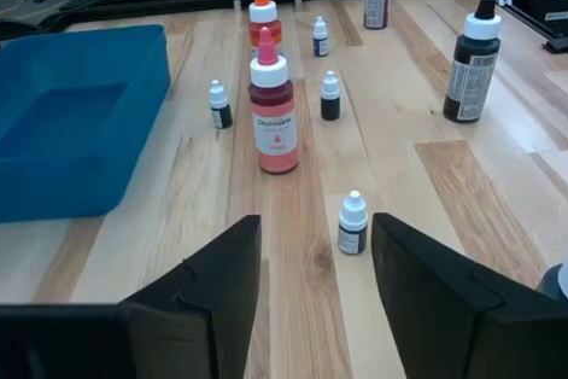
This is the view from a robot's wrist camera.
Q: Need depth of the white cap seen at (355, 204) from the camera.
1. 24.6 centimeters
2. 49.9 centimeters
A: 1
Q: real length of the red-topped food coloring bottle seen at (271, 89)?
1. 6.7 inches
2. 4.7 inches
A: 2
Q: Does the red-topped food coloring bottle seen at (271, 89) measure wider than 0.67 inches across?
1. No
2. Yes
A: 2
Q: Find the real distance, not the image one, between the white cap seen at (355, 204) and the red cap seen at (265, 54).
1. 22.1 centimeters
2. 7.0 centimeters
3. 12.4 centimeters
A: 3
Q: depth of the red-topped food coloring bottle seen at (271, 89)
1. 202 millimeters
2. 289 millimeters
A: 2
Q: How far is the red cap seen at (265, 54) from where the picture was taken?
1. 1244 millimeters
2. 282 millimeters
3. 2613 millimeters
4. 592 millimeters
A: 2
